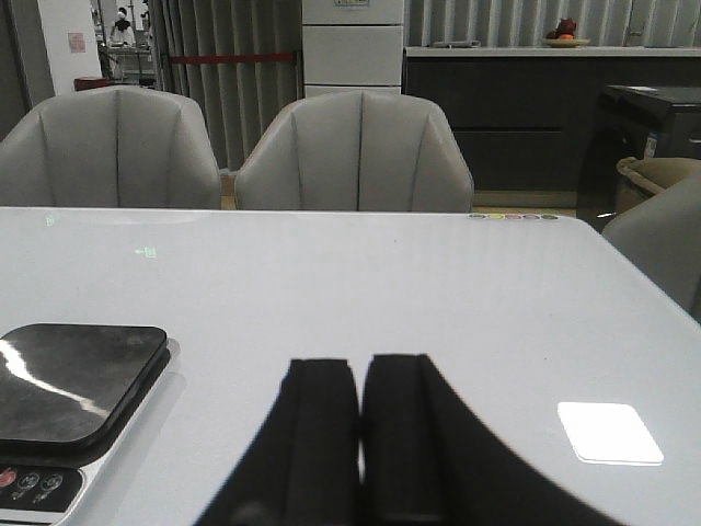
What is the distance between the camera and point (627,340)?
The camera is 52.4 centimetres from point (627,340).
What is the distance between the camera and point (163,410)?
The camera is 42.1 centimetres from point (163,410).
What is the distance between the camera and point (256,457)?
The camera is 8.2 centimetres from point (256,457).
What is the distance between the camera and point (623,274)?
The camera is 66.6 centimetres from point (623,274).
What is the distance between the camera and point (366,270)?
The camera is 67.6 centimetres from point (366,270).
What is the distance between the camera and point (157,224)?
The camera is 84.0 centimetres from point (157,224).
